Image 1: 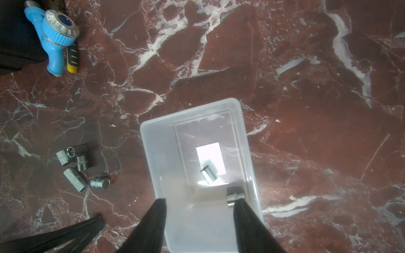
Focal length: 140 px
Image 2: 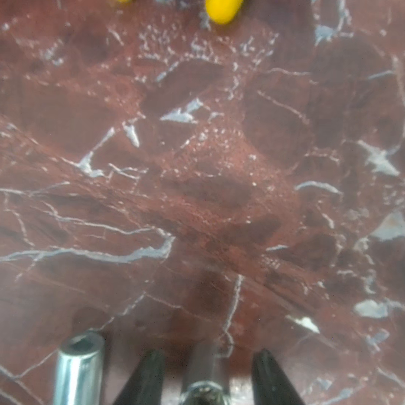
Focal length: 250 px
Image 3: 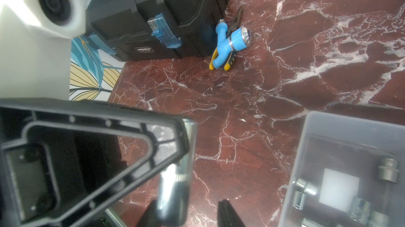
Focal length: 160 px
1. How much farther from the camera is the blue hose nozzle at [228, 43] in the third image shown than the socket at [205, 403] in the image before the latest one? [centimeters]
24 centimeters
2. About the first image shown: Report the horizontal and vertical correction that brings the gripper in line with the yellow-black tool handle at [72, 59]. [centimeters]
22 centimeters left, then 7 centimeters up
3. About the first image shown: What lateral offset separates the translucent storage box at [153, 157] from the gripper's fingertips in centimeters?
5 centimeters left
